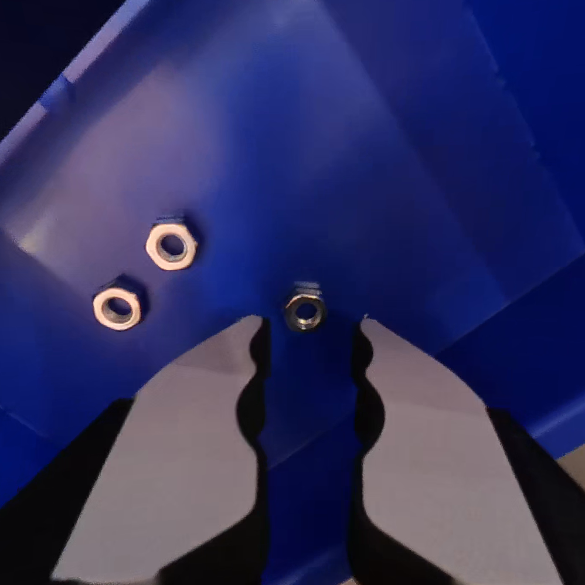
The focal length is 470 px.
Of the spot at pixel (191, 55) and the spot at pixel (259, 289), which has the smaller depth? the spot at pixel (191, 55)
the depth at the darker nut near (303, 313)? 15.3 centimetres
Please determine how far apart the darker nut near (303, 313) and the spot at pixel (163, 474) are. 8.5 centimetres
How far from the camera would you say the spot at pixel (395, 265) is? 15.0 centimetres
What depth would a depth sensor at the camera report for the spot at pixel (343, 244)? 14.7 centimetres
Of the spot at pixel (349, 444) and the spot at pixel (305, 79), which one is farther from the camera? the spot at pixel (349, 444)
